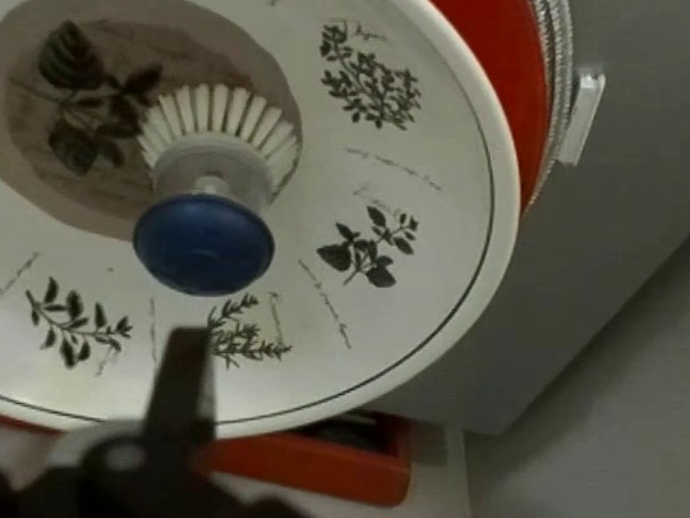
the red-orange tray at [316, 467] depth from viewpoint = 61.8 cm.
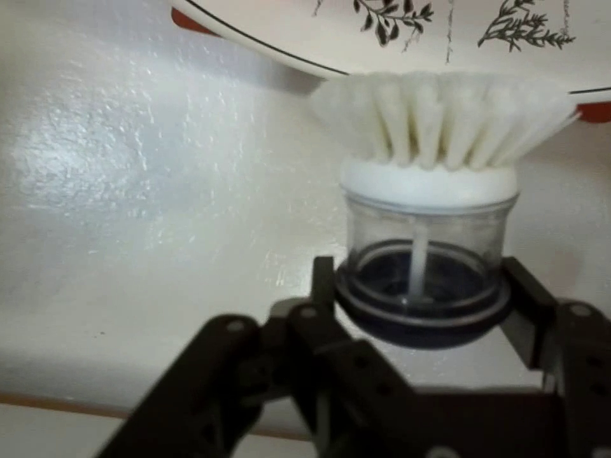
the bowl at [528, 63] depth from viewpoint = 28.5 cm.
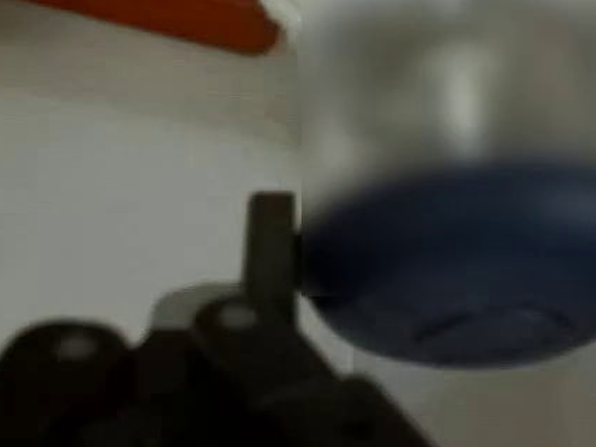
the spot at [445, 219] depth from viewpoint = 13.9 cm.
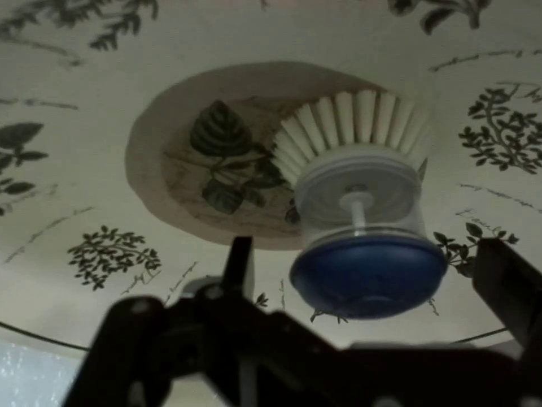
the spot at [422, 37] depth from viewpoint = 13.4 cm.
